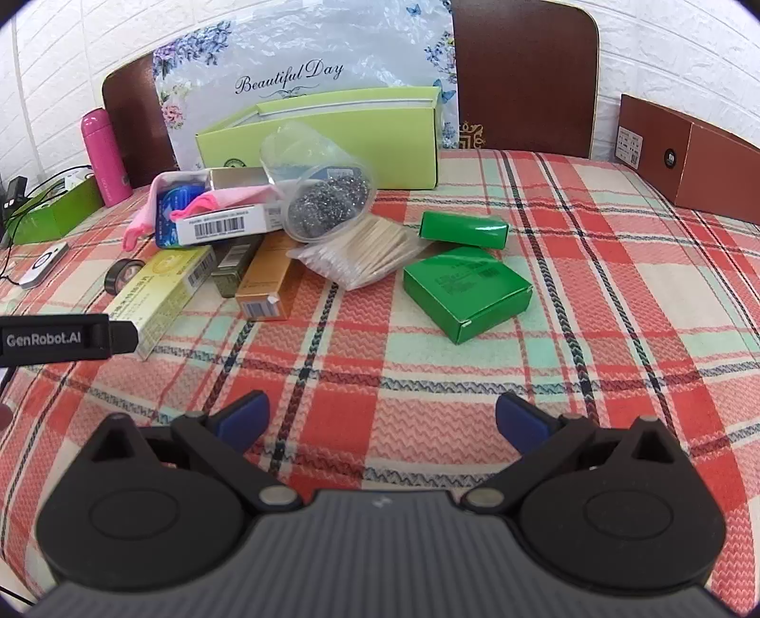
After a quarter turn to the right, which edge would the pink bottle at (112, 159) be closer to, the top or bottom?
top
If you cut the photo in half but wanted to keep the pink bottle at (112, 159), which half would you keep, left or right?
left
